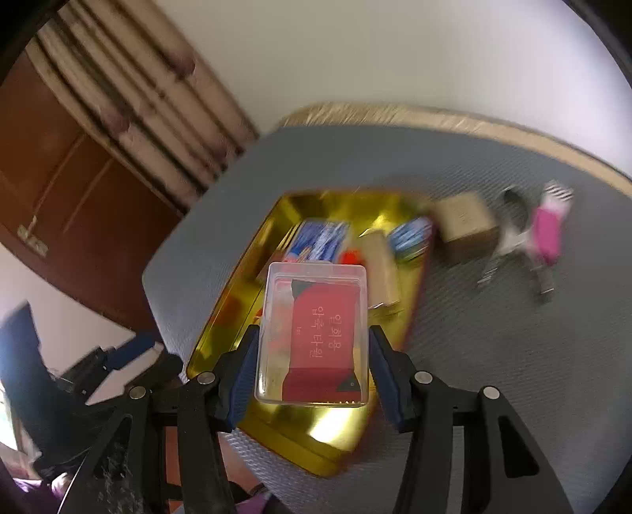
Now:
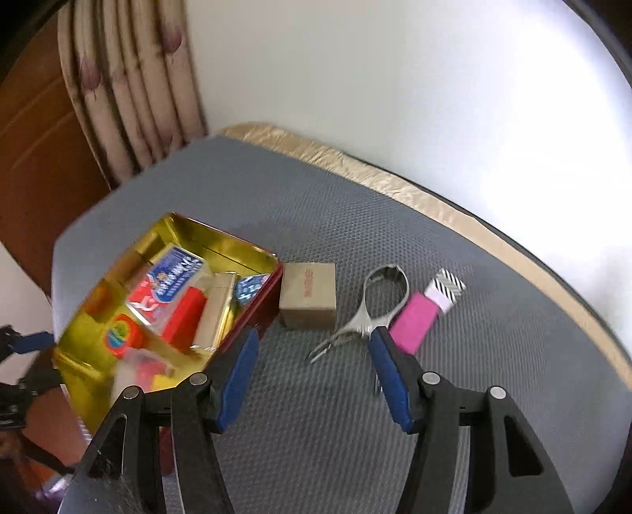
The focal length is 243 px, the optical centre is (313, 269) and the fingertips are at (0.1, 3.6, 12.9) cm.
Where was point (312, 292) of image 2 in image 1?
[468, 220]
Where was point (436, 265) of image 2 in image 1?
[539, 182]
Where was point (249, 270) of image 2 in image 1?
[391, 222]
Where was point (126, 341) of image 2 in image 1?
[281, 331]
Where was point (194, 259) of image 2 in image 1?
[337, 223]
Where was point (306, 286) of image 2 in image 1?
[461, 216]
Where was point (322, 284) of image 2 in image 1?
[474, 210]
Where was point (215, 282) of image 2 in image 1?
[364, 244]
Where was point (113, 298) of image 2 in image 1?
[241, 299]
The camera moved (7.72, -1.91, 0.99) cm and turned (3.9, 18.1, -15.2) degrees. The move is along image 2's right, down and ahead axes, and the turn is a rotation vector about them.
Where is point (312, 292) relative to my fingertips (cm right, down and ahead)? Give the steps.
In image 1: (468, 220)
Lens distortion: too large to triangulate
Depth by eye ≈ 19.0 cm
Right of the camera = (x - centre x) × depth / focal length = (312 - 313) × 19.0 / 243 = -0.1 cm
Down from the camera = (y - centre y) × depth / focal length = (292 - 269) × 19.0 / 243 = 1.8 cm
From the fingertips = (right, down, depth) - fingertips = (-0.1, 1.8, 19.0) - (0.1, 3.6, 12.9) = (-0.2, -1.8, 6.1) cm
Between the fingers? no
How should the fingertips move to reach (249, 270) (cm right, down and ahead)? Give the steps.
In image 1: (391, 222)
Lens distortion: too large to triangulate
Depth by eye ≈ 24.5 cm
Right of the camera ≈ -6.7 cm
Down from the camera ≈ 0.1 cm
From the fingertips = (right, down, depth) - fingertips = (-6.7, 0.1, 24.5) - (0.1, 3.6, 12.9) = (-6.8, -3.5, 11.6) cm
Between the fingers? no
